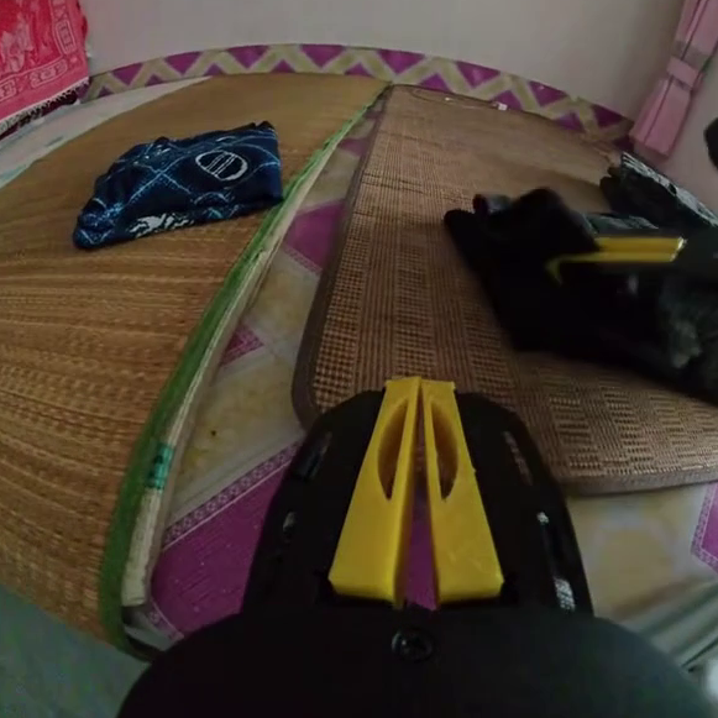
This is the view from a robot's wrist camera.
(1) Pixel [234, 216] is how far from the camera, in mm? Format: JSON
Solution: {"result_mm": 405}
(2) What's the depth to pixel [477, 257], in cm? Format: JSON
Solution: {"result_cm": 37.9}
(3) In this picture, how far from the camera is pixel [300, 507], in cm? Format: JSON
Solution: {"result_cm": 7.8}
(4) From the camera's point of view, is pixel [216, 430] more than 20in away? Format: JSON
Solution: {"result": false}
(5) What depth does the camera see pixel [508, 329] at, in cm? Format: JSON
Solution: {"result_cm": 31.7}
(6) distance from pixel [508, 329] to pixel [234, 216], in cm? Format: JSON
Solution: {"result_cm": 34.6}
